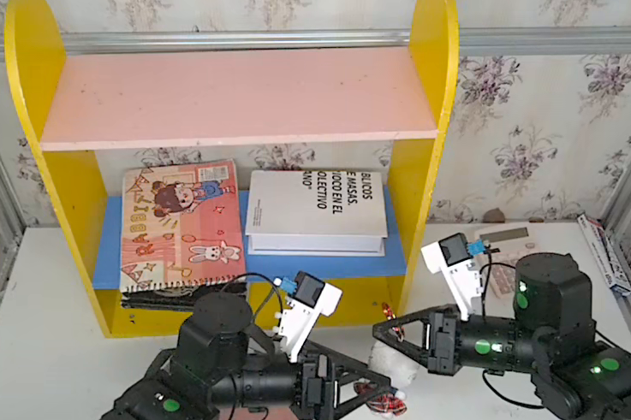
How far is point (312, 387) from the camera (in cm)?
62.3
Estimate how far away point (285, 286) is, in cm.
65.3
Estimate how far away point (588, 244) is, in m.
1.201
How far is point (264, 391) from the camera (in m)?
0.632
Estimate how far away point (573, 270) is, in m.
0.589
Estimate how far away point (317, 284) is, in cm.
65.1
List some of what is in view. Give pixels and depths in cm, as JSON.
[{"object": "white plush doll keychain", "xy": [402, 372], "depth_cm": 69.6}, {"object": "red S carabiner", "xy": [388, 406], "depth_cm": 69.2}, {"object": "pink spiral notebook", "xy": [182, 227], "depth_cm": 102.1}, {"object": "blue white slim box", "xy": [604, 247], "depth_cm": 119.9}, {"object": "pink calculator", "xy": [503, 278], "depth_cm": 113.1}, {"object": "black Moon and Sixpence book", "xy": [161, 298], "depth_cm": 108.2}]
